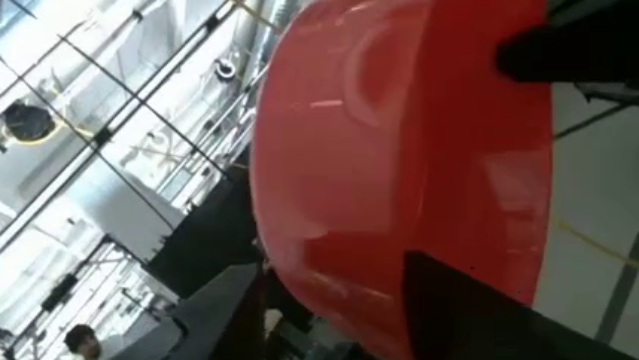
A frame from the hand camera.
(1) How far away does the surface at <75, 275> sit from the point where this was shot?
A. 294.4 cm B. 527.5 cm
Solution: A. 294.4 cm
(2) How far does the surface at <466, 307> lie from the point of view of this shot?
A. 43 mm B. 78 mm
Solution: B. 78 mm
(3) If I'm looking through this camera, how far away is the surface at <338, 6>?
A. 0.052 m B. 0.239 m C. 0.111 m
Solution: C. 0.111 m
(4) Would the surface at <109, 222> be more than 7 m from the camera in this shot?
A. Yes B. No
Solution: B. No
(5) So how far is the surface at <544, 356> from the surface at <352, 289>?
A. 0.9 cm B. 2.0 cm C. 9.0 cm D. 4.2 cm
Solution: D. 4.2 cm
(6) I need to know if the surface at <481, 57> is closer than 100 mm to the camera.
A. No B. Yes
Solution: A. No
